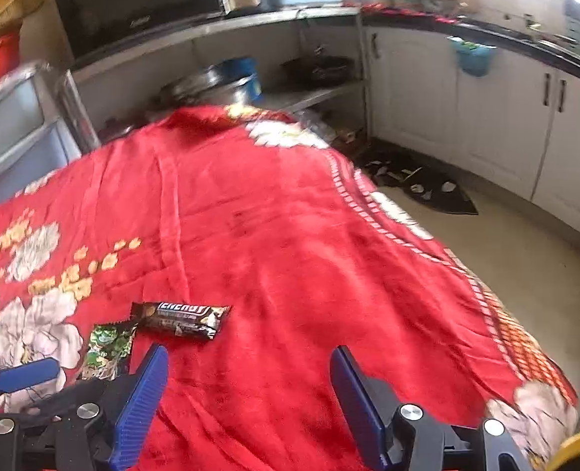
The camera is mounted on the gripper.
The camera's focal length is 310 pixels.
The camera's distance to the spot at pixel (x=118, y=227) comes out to 32.6 cm.
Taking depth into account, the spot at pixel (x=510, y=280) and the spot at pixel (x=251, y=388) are 107.4 cm apart.
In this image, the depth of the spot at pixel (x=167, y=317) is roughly 21.1 cm.
